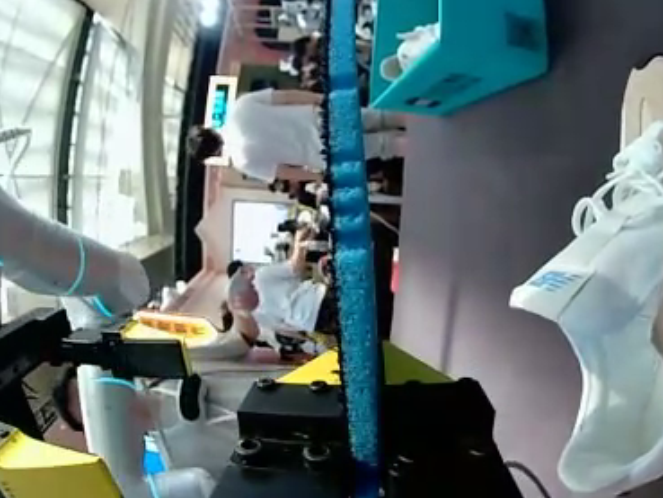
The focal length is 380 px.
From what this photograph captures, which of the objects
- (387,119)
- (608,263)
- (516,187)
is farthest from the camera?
(387,119)

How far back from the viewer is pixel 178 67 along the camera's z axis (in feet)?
20.026

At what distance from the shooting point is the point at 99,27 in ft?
16.163

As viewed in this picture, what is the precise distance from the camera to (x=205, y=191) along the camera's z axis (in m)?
7.171

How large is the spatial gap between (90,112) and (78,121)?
0.290 m

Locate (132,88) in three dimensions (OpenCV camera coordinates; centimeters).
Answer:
(-371.4, -276.0, 575.6)

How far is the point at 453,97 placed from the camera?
525mm

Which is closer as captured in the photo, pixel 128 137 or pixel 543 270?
pixel 543 270

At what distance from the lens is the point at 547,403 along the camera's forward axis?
347 millimetres

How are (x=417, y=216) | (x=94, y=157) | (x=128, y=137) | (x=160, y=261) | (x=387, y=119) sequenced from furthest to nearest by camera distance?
(x=160, y=261), (x=128, y=137), (x=94, y=157), (x=387, y=119), (x=417, y=216)

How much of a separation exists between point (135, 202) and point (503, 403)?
24.526 feet

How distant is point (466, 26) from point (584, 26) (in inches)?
5.07

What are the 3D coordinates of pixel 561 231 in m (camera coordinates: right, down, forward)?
(0.239, -0.013, 0.343)

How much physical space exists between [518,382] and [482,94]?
397 mm

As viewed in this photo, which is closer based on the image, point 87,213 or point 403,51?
point 403,51

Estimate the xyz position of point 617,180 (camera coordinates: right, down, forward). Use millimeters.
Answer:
(168, -36, 174)

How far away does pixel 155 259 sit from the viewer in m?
7.031

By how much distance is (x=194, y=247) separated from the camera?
7.481 meters

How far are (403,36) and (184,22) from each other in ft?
22.818

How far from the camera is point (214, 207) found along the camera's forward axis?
714.3 cm

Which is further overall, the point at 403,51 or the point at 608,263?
the point at 403,51

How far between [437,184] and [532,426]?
48.5 cm

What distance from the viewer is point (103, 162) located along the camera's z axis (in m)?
5.802
